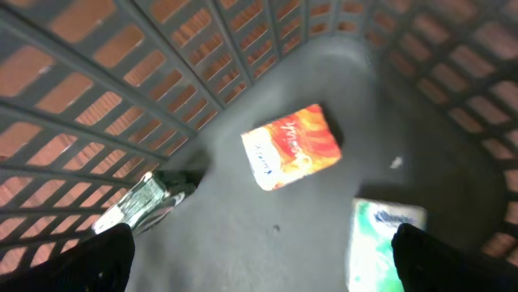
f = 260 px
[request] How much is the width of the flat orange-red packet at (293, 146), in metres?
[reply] 0.053m
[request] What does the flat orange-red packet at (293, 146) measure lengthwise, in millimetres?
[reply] 75mm
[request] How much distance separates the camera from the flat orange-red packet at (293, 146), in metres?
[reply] 0.222m
